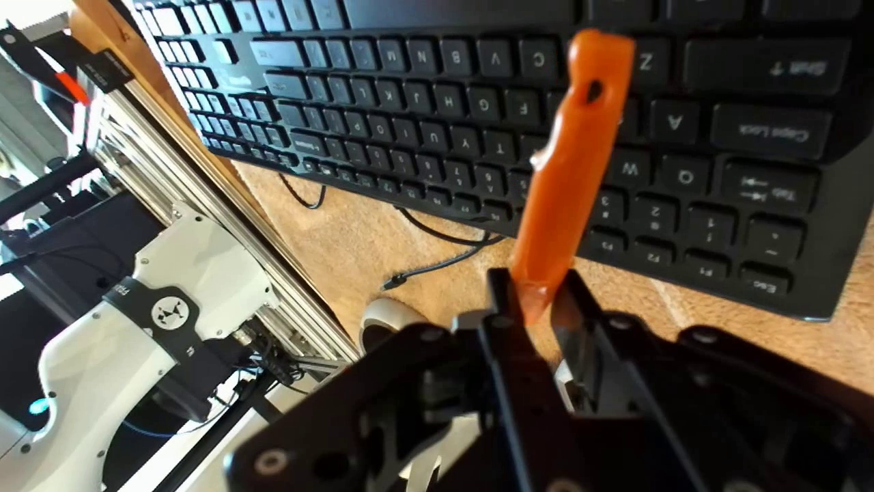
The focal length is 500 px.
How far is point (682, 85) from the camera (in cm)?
15.1
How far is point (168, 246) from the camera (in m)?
0.61
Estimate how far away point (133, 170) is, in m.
0.73
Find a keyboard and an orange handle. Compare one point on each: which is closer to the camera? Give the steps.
Keyboard: pixel (386, 98), depth ≈ 24.2 cm
Orange handle: pixel (569, 162), depth ≈ 12.4 cm
Comparison: 12.4 < 24.2
Closer: orange handle
